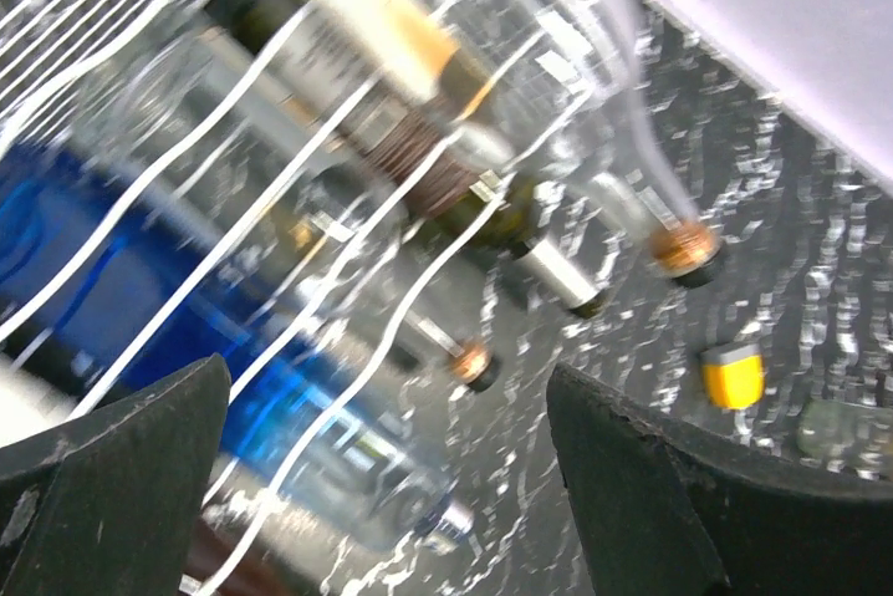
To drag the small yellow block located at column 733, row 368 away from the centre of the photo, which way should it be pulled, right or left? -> Right.
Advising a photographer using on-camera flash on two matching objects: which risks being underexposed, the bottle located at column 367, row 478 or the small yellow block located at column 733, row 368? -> The small yellow block.
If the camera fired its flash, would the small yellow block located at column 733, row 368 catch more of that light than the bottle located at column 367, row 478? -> No.
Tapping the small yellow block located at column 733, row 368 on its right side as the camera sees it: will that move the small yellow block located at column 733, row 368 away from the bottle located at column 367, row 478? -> No.
